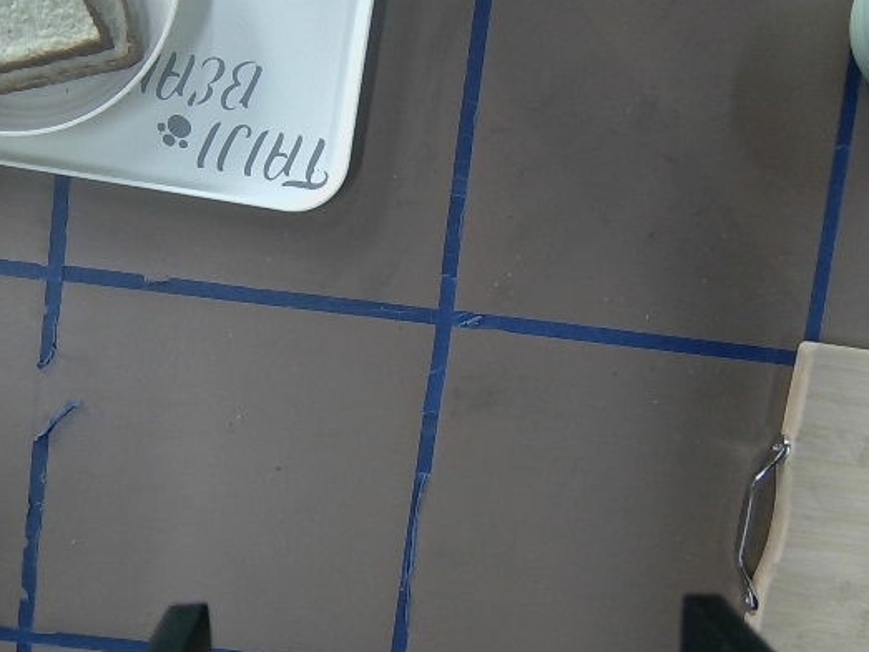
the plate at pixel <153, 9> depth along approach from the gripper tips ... 33.0 cm.
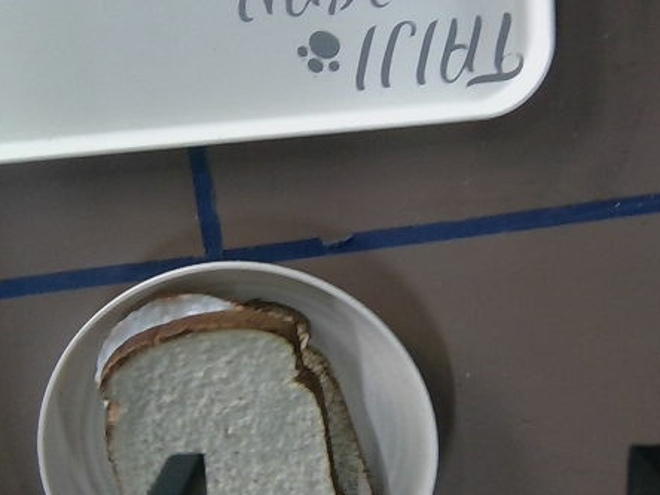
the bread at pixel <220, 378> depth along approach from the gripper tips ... 14.8 cm.
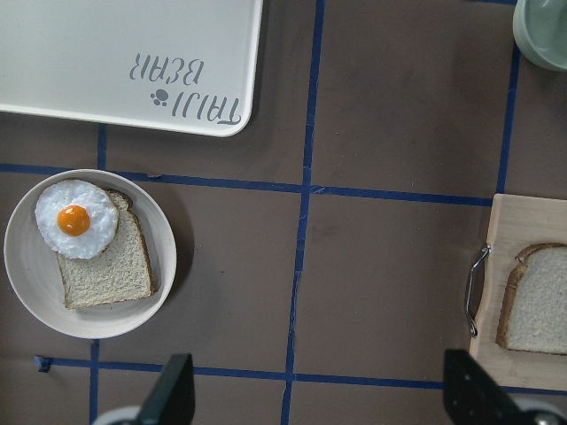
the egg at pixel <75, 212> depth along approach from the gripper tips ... 30.0 cm.
